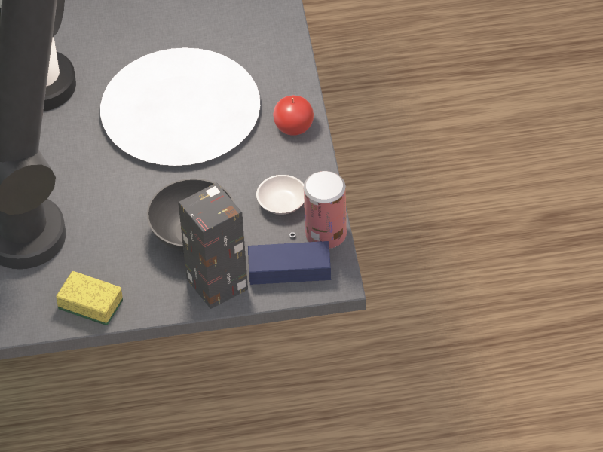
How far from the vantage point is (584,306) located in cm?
441.7

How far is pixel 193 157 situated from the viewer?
149.62 inches

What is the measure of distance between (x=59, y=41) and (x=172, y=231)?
1.602 feet

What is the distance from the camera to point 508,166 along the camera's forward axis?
4.652 metres

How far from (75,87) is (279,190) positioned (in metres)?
0.424

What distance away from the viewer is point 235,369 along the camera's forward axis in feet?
14.257

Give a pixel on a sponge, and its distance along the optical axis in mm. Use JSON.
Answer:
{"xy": [89, 297], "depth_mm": 3592}

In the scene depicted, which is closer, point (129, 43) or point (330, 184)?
point (330, 184)

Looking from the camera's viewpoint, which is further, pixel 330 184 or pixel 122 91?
pixel 122 91

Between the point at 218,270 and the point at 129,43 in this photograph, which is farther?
the point at 129,43

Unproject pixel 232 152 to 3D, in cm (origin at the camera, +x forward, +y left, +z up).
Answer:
(382.2, 11.5, 12.2)

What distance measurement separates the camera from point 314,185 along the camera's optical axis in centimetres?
360.9

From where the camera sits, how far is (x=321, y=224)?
142.97 inches

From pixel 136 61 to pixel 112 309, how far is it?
539 millimetres

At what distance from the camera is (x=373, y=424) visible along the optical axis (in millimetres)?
4255

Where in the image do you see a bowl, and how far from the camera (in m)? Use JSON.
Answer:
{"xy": [280, 194], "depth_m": 3.755}

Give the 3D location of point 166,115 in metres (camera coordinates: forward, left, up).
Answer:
(3.875, 0.228, 0.186)

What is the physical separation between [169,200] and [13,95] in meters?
0.393

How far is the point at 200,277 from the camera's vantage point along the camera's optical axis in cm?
358.1
